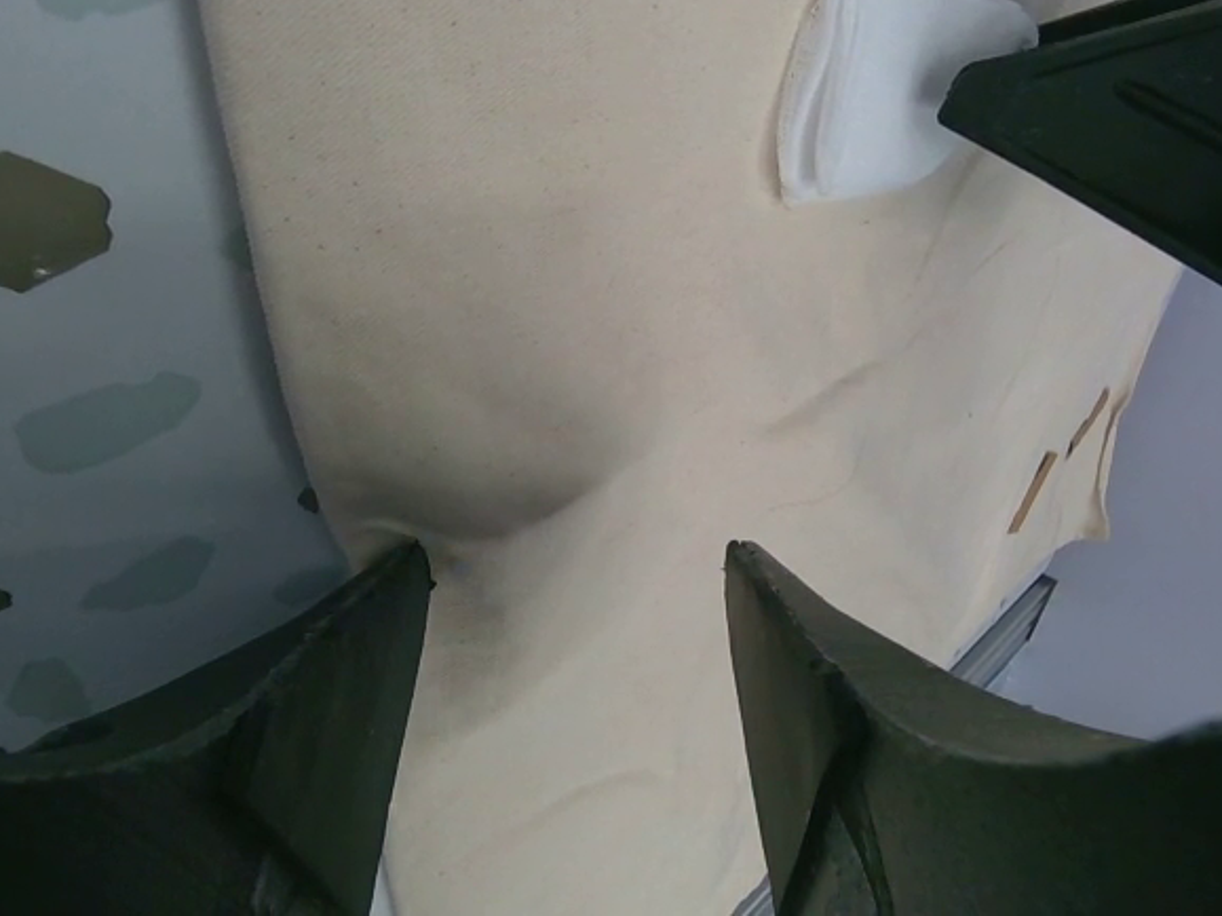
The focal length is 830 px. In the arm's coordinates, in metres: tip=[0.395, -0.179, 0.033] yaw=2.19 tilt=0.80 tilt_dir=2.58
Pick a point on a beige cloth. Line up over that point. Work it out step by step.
Beige cloth: at (573, 355)
Spot straight below the gripper: (507, 502)
Gap right in the image ≈ 0.017 m
Gap up in the image ≈ 0.026 m
Image right, in the arm's axes = (cos(yaw), sin(yaw)) = (cos(2.19), sin(2.19)) = (-0.580, 0.814)
Image up, in the arm's axes = (-sin(yaw), cos(yaw)) = (-0.814, -0.580)
Move = gap right * image right + gap up * image up = 0.017 * (-0.580, 0.814) + 0.026 * (-0.814, -0.580) = (-0.031, -0.001) m
New position = tip + move = (0.395, -0.179) + (-0.031, -0.001) = (0.364, -0.180) m
Length of the move = sqrt((-0.031)^2 + (-0.001)^2) = 0.031 m
Lined up before moving (within 0.02 m)? 0.031 >= 0.02, so no
